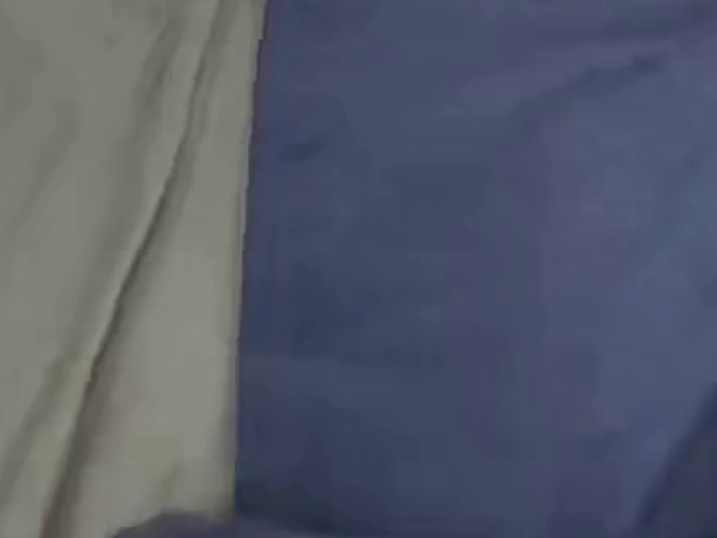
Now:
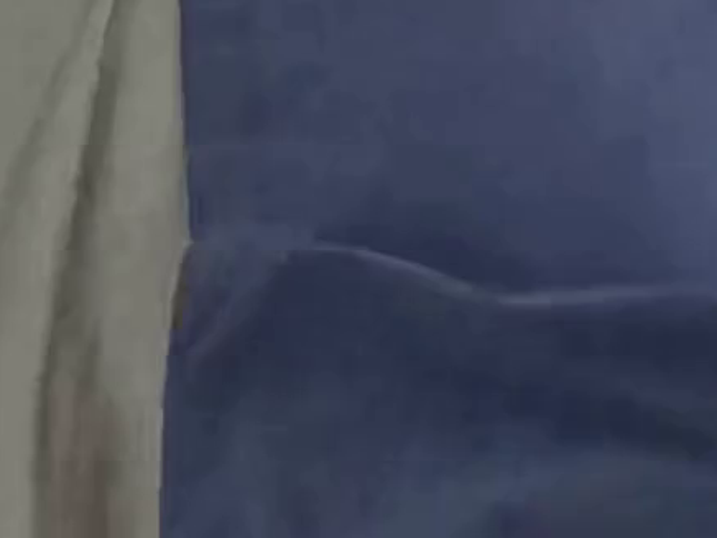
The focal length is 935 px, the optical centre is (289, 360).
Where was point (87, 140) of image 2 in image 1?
[42, 499]
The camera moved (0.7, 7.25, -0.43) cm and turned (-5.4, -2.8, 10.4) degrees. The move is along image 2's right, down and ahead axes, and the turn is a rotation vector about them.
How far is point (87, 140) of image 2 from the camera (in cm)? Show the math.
Match in image 1: (42, 499)
Lens distortion: small
Corrected for the turn = (42, 499) rotated by (5.4, 2.8, -10.4) degrees = (113, 446)
Disparity in y = 446 - 140 = 306 px
Pixels from centre = 446 - 360 = 86 px
Depth = (focal length × move down - pixels from centre × move ahead) / disparity = (935 × 7.25 - 86 × (-0.43)) / 306 = (6778.75 - (-36.98)) / 306 = 6815.73 / 306 = 22.3 cm
